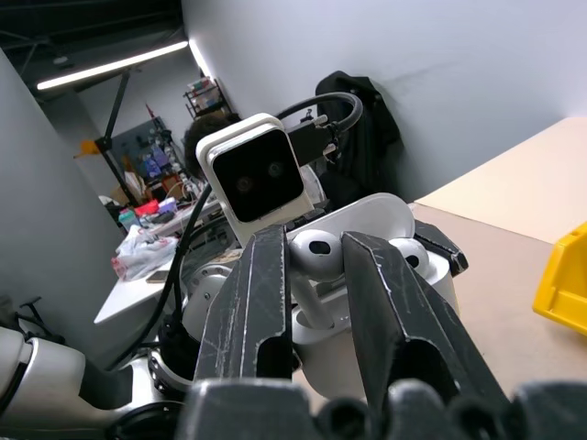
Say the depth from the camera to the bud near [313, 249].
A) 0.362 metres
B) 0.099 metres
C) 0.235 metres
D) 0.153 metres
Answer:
B
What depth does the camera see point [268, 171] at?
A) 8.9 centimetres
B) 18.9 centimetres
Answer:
B
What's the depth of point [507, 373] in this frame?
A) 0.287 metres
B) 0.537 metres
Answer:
A
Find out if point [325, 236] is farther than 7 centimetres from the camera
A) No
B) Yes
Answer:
B
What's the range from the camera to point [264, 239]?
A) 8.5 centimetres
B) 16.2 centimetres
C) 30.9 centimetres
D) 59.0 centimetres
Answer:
A
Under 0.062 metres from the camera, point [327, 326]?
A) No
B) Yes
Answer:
A
